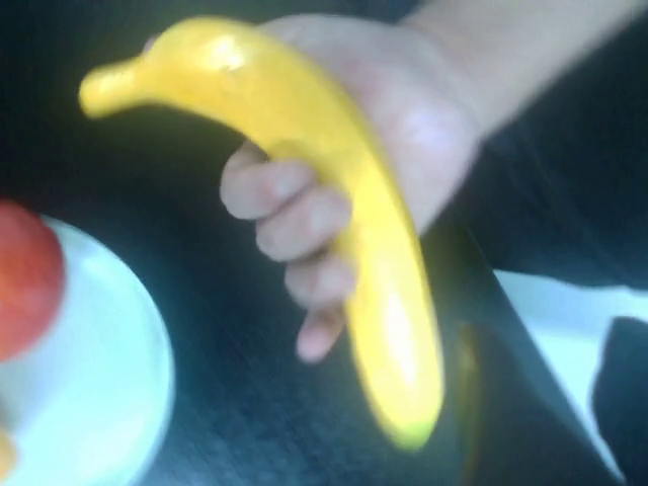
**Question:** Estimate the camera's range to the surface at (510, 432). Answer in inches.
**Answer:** 3.0

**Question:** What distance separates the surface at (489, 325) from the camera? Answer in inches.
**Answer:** 20.4

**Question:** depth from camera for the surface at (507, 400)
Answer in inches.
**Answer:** 3.4

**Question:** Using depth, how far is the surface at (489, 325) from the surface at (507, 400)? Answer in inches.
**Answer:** 17.7

